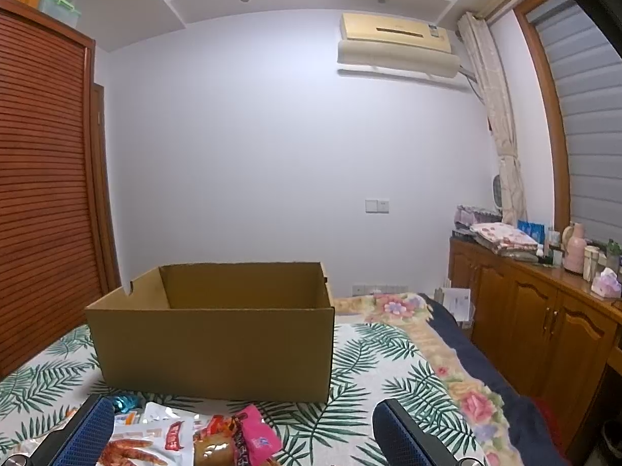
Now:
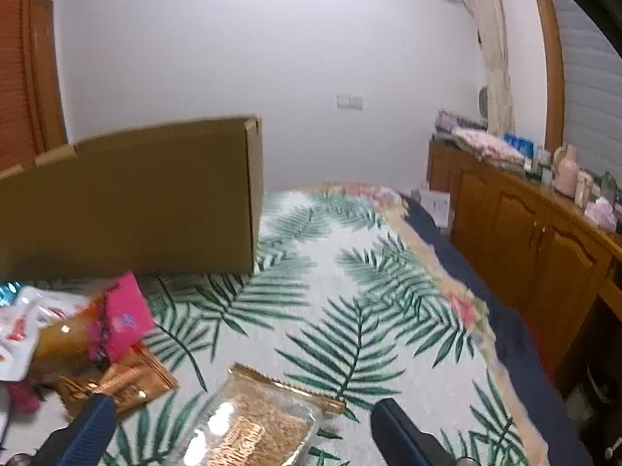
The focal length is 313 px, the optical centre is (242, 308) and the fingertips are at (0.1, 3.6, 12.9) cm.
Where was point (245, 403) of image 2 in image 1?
out of view
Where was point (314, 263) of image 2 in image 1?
[368, 392]
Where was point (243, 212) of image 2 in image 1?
[327, 362]
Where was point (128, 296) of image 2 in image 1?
[257, 424]
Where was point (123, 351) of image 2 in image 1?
[262, 461]
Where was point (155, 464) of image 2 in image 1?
out of view
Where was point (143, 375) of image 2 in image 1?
out of view
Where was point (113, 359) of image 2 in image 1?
out of view
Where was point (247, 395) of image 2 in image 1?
out of view
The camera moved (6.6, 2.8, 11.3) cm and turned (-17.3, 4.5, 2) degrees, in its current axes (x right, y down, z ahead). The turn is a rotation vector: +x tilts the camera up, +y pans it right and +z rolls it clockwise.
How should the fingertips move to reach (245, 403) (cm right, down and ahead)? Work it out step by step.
Same point in image 1: out of view, so can't triangulate
Depth by eye ≈ 14.1 cm
Right of the camera = (x - centre x) · depth / focal length = (245 - 242) · 14.1 / 313 = 0.1 cm
Down from the camera = (y - centre y) · depth / focal length = (403 - 308) · 14.1 / 313 = 4.3 cm
From the fingertips = (right, down, depth) - fingertips = (0.1, 4.3, 14.1) - (0.1, 3.6, 12.9) = (0.0, 0.7, 1.2) cm
Between the fingers? maybe
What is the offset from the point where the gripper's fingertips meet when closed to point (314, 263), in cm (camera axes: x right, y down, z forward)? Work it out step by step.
Same point in image 1: (368, 392)
Lens distortion: too large to triangulate
Depth by eye ≈ 28.0 cm
Right of the camera ≈ 6.6 cm
Down from the camera ≈ -4.2 cm
From the fingertips = (right, down, depth) - fingertips = (6.6, -4.2, 28.0) - (0.1, 3.6, 12.9) = (6.5, -7.8, 15.1) cm
Between the fingers? no
